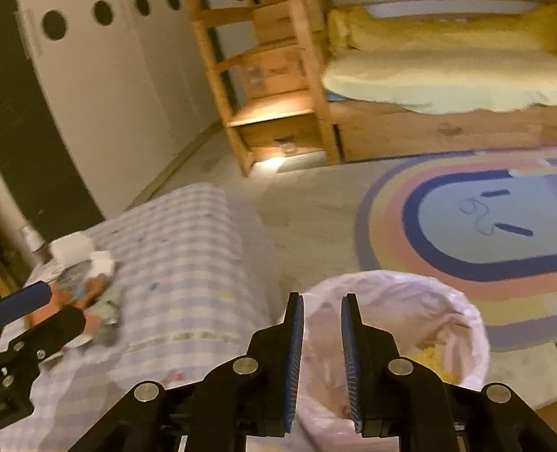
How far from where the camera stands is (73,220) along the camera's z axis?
1271 millimetres

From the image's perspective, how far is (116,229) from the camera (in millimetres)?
543

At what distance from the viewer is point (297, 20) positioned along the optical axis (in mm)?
1073

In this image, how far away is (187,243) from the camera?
0.43 meters

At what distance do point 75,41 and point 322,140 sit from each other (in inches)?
54.91

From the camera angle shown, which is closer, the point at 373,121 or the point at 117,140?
the point at 373,121

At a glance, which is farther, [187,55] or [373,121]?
[187,55]

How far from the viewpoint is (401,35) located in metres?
1.75

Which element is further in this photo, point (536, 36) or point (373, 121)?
point (536, 36)

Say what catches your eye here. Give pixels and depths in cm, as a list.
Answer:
- bin (421,304): 46.4 cm

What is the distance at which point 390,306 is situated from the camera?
496mm

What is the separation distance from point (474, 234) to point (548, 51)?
5.644ft

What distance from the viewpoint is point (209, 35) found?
7.729 feet

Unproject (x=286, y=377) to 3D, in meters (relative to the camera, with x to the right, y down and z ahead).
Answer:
(0.001, 0.038, 0.075)

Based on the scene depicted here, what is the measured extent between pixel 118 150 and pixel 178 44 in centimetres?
99.9

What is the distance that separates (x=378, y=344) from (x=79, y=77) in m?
1.74

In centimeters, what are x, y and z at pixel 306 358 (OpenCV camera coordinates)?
(3.6, 18.6, 42.3)

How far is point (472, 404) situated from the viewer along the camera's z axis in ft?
0.20
